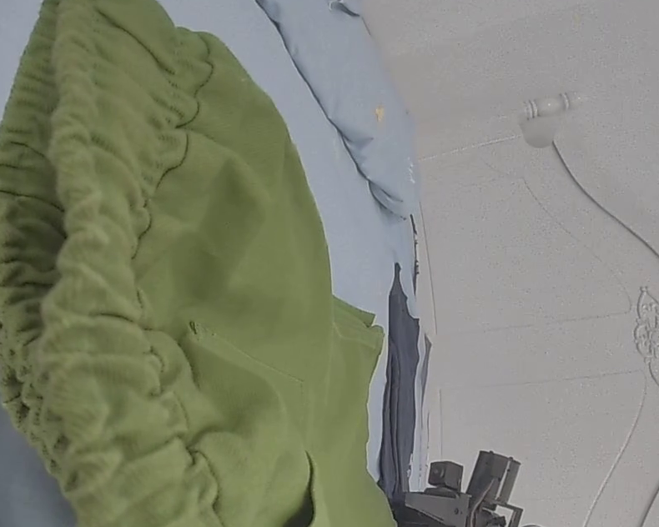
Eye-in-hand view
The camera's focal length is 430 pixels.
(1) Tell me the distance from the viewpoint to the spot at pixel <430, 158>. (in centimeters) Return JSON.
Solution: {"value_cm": 135.0}
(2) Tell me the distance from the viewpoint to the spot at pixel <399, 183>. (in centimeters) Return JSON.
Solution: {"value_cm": 84.6}
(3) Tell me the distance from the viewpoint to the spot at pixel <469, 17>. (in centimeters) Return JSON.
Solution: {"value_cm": 159.2}
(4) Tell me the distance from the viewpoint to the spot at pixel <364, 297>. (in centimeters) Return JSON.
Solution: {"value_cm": 60.5}
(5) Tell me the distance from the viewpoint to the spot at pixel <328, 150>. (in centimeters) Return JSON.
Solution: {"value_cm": 58.4}
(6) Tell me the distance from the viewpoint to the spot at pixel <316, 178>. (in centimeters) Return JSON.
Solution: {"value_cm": 50.2}
